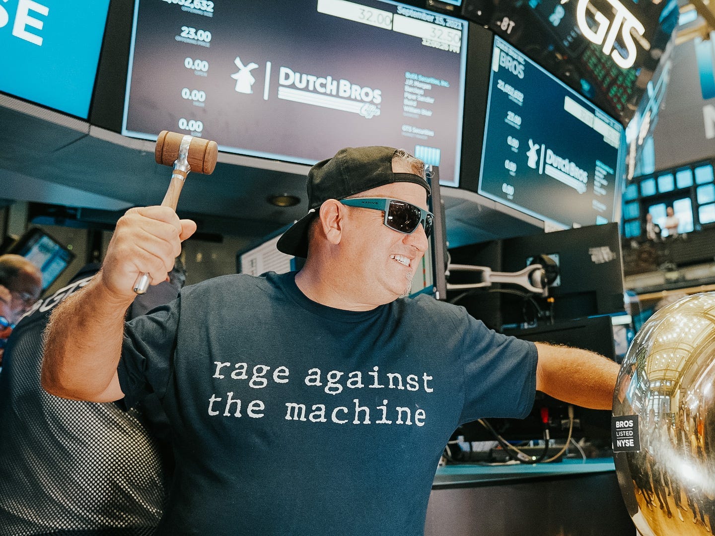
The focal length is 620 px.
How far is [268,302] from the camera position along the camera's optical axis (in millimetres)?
1530

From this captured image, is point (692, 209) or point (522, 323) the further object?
point (692, 209)

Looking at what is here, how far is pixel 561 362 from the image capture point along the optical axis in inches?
60.2

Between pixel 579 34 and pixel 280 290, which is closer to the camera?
pixel 280 290

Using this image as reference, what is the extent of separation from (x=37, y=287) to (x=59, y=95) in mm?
1328

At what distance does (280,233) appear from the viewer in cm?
248

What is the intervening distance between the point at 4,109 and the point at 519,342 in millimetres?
1796

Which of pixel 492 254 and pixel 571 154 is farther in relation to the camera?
pixel 571 154

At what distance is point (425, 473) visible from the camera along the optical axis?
1.41 meters

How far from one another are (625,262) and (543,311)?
11631 mm

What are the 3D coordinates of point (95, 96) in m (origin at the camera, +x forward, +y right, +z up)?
(2.26, -0.95, 0.62)

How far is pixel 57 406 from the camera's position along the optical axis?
4.83 ft

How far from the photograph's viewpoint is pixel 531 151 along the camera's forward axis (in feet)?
11.2

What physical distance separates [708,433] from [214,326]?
40.2 inches

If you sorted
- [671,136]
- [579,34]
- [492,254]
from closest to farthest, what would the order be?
[492,254]
[579,34]
[671,136]

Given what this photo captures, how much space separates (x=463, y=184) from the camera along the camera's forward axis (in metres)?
3.02

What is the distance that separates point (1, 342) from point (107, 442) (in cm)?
186

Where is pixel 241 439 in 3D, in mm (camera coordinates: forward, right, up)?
(1310, -244, -360)

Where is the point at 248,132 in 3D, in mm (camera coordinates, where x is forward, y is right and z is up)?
(2496, -438, 541)

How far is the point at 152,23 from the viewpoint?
2348mm

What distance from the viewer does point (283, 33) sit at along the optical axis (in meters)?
2.57

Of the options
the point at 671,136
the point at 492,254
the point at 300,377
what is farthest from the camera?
the point at 671,136

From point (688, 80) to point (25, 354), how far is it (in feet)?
37.6
